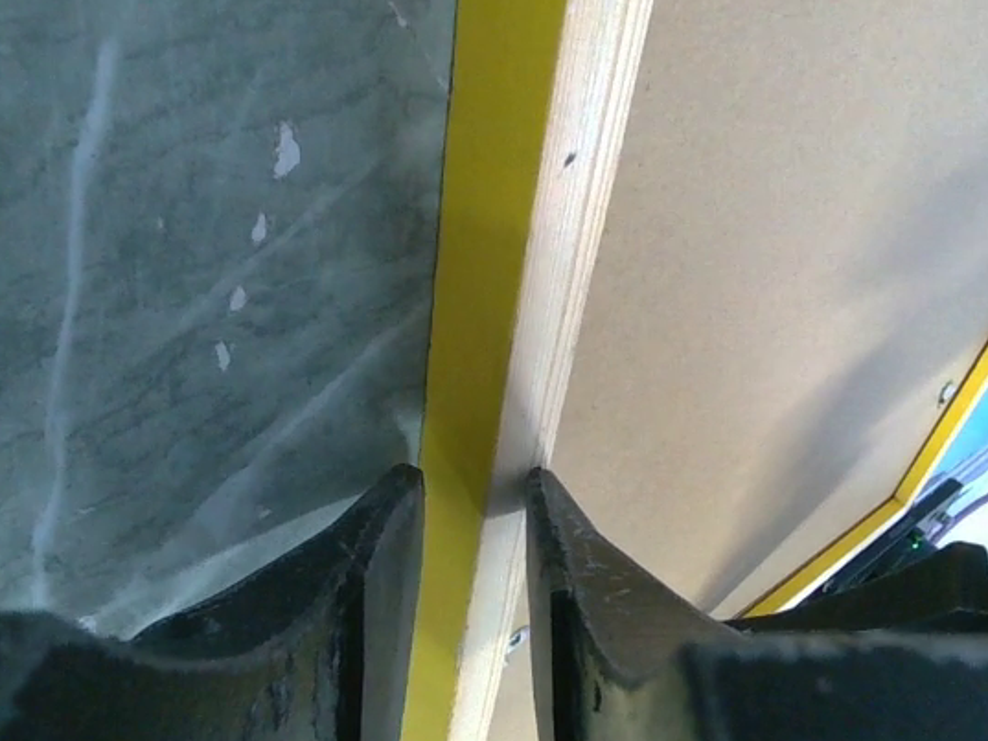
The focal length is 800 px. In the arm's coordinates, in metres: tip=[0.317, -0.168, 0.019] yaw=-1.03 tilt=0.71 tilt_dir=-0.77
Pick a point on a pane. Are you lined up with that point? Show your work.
Pane: pixel (85, 142)
Going straight down, the gripper lands at: (471, 480)
Error right in the picture ≈ -0.044 m
Error up in the picture ≈ 0.075 m
Picture right, in the arm's axes = (cos(yaw), sin(yaw)) = (cos(-1.03), sin(-1.03)) = (0.515, -0.857)
Picture up, in the arm's axes = (-sin(yaw), cos(yaw)) = (0.857, 0.515)
Move = error right * picture right + error up * picture up = -0.044 * (0.515, -0.857) + 0.075 * (0.857, 0.515) = (0.042, 0.076) m
Target = tip + move = (0.317, -0.168) + (0.042, 0.076) = (0.359, -0.092) m
Distance to move = sqrt(0.042^2 + 0.076^2) = 0.087 m
Lined up (within 0.02 m)? 0.087 >= 0.02, so no
